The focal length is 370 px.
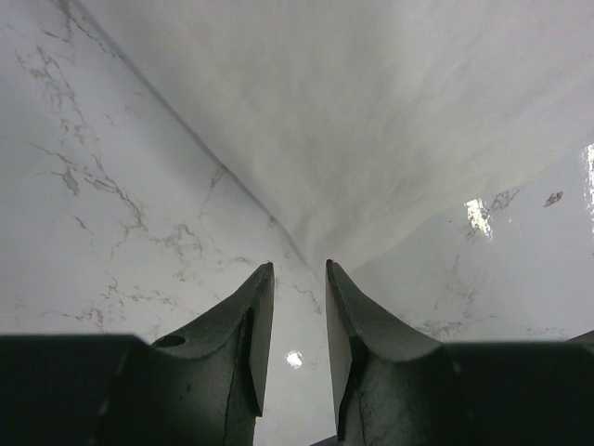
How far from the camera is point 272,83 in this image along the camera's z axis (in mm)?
148

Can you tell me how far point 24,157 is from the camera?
0.502ft

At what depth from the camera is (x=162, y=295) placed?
0.20 meters

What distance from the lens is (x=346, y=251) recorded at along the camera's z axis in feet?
0.65

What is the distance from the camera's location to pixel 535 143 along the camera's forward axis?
177mm

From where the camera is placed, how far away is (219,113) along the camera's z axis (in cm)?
15.2

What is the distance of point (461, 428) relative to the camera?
1.24 inches

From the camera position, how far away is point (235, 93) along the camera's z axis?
149 millimetres

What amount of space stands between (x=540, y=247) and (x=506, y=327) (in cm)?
6.9

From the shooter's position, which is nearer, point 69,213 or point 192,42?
point 192,42

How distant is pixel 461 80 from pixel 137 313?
0.673 ft

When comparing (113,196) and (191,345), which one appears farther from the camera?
(113,196)

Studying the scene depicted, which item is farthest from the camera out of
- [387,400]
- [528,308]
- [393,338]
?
[528,308]

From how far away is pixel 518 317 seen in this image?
9.77 inches

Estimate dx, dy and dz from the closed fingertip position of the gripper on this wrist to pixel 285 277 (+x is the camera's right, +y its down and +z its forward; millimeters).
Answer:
(-8, 11, 55)

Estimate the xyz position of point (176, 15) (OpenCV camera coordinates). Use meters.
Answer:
(-0.046, -0.076, 0.132)

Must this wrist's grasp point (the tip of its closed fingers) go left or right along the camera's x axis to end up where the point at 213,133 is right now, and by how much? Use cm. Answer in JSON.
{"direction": "left", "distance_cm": 3.6}

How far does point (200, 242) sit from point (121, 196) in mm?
43

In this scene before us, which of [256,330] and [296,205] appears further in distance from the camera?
[296,205]

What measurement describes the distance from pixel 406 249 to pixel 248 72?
0.12m

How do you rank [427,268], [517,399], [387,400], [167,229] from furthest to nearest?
[427,268]
[167,229]
[387,400]
[517,399]

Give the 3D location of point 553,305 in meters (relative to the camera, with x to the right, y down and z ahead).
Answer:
(0.171, 0.055, 0.245)

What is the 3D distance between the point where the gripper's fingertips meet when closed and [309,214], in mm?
42

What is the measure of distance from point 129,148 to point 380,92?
0.363ft

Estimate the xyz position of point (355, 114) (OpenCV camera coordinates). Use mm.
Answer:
(23, -48, 159)

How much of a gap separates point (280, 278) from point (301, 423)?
0.15 m

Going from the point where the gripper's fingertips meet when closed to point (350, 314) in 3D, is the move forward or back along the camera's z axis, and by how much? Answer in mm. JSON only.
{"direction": "back", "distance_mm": 58}
